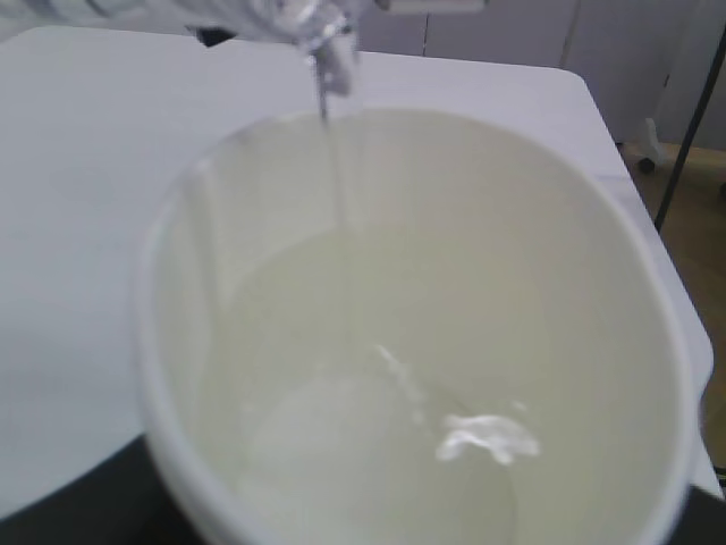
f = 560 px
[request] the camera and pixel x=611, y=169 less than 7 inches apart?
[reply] Nope
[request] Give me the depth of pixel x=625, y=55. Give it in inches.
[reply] I'd estimate 59.3 inches.
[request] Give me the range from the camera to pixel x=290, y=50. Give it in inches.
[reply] The depth is 22.5 inches.
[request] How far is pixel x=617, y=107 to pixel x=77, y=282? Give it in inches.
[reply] Around 64.5 inches, point to point.
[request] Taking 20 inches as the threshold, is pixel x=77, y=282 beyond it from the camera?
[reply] Nope
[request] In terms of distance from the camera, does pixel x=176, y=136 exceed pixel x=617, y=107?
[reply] Nope
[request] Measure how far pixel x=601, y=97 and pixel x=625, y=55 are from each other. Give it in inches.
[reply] That's roughly 4.9 inches.
